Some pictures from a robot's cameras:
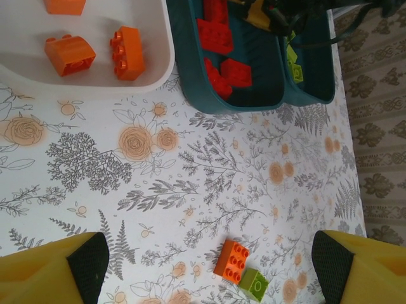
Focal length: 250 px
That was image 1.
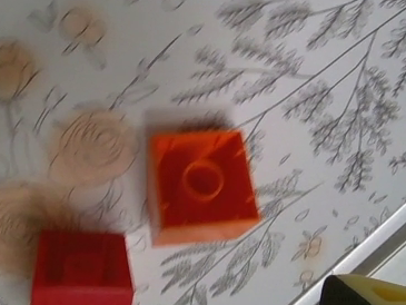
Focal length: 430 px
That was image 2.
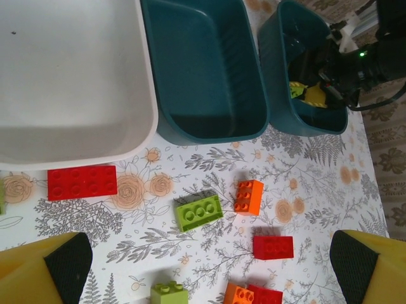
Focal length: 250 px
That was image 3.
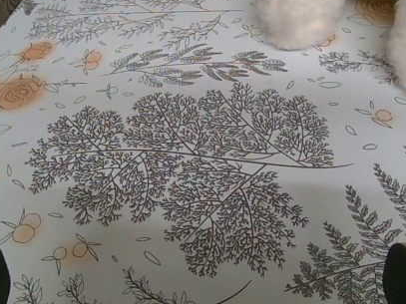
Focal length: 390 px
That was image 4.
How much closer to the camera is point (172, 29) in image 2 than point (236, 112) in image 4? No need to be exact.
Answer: 7 centimeters.
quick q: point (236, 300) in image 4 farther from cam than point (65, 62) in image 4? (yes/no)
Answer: No.
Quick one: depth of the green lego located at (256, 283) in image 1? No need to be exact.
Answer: 35 centimeters.
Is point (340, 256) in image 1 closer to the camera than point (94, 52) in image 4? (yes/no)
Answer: Yes.
